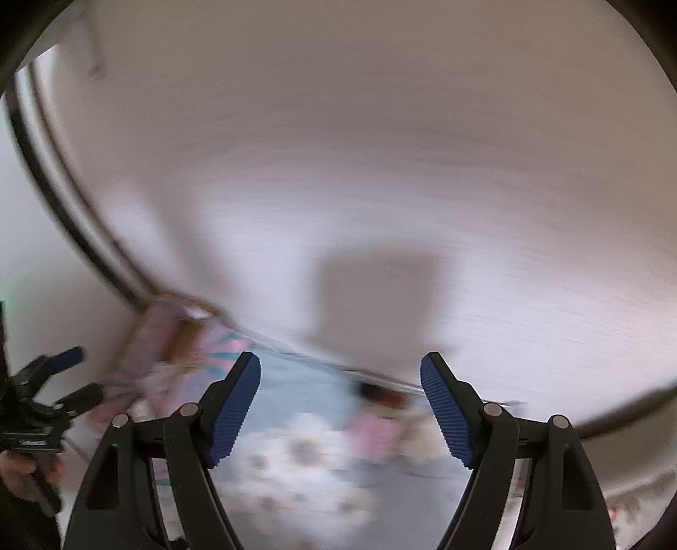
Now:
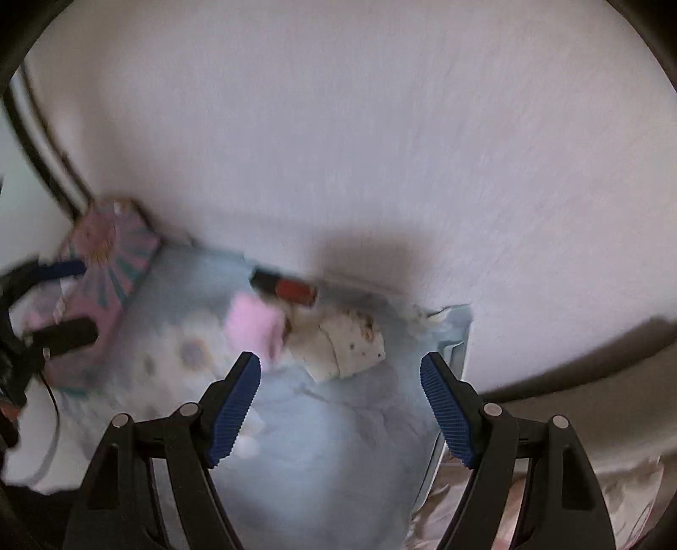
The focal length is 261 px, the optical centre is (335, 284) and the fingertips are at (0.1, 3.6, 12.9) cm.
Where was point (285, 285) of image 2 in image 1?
[387, 396]
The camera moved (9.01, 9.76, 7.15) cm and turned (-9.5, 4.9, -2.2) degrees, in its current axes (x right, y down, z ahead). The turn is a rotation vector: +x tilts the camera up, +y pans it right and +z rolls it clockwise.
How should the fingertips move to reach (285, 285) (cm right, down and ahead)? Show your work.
Match in image 1: (387, 396)
Lens distortion: too large to triangulate
Depth ≈ 28.7 cm
Right of the camera = (x − centre x) × depth / focal length = (285 − 335) × 28.7 / 261 = -5.5 cm
Down from the camera = (y − centre y) × depth / focal length = (285 − 284) × 28.7 / 261 = 0.1 cm
Offset = (right, down, depth) − fingertips = (-5.5, 0.1, 28.7) − (0.1, 3.6, 12.9) = (-5.6, -3.5, 15.8) cm
Would the fingertips close on that exact spot? no
